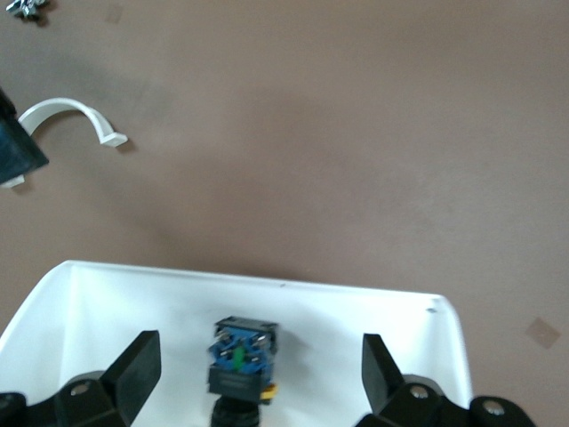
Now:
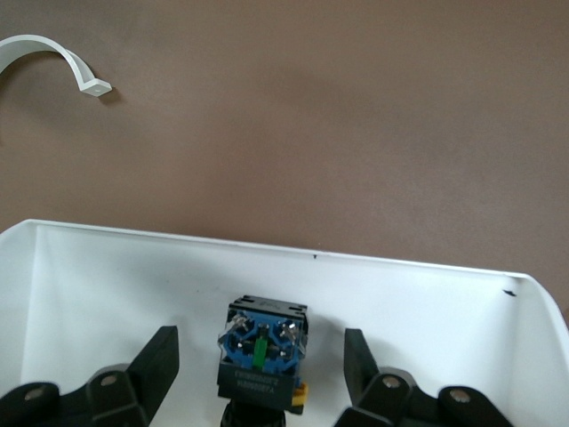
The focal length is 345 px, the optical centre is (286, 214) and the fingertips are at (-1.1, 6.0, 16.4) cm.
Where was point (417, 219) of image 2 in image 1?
[394, 246]
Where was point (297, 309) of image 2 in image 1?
[267, 325]
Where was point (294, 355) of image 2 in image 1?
[264, 360]
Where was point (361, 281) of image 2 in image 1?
[318, 303]
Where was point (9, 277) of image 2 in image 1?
[51, 308]
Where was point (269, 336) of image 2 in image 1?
[245, 346]
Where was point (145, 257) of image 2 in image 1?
[153, 288]
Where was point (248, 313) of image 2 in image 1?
[230, 329]
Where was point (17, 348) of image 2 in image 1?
[56, 359]
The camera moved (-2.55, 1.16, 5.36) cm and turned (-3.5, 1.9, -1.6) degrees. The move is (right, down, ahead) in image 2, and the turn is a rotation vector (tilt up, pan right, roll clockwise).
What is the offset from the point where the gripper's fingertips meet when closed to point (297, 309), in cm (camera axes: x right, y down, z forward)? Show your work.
Same point in image 1: (267, 325)
Lens distortion: small
Corrected for the turn = (267, 325) rotated by (3.5, -1.9, 1.6) degrees = (253, 302)
Parallax in x = 253 - 297 = -44 px
Pixels from centre = 253 - 286 = -33 px
Depth = (focal length · move right - pixels from centre · move ahead) / parallax = (345 · (-2.55) - (-33) · 5.36) / (-44) = (-879.75 - (-176.88)) / (-44) = -702.87 / (-44) = 16.0 cm
Right of the camera = (x - centre x) · depth / focal length = (297 - 286) · 16.0 / 345 = 0.5 cm
Down from the camera = (y - centre y) · depth / focal length = (309 - 214) · 16.0 / 345 = 4.4 cm
From the fingertips = (right, down, depth) - fingertips = (0.5, 4.4, 16.0) - (-1.1, 6.0, 16.4) = (1.6, -1.6, -0.4) cm
Would closing now pinch that exact spot? maybe
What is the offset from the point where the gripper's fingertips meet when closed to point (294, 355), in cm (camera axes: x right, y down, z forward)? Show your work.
Same point in image 1: (264, 360)
Lens distortion: small
Corrected for the turn = (264, 360) rotated by (3.5, -1.9, 1.6) degrees = (249, 335)
Parallax in x = 249 - 294 = -45 px
Pixels from centre = 249 - 286 = -37 px
Depth = (focal length · move right - pixels from centre · move ahead) / parallax = (345 · (-2.55) - (-37) · 5.36) / (-45) = (-879.75 - (-198.32)) / (-45) = -681.43 / (-45) = 15.1 cm
Right of the camera = (x - centre x) · depth / focal length = (294 - 286) · 15.1 / 345 = 0.4 cm
Down from the camera = (y - centre y) · depth / focal length = (355 - 214) · 15.1 / 345 = 6.2 cm
From the fingertips = (right, down, depth) - fingertips = (0.4, 6.2, 15.1) - (-1.1, 6.0, 16.4) = (1.5, 0.2, -1.3) cm
Would closing now pinch that exact spot? yes
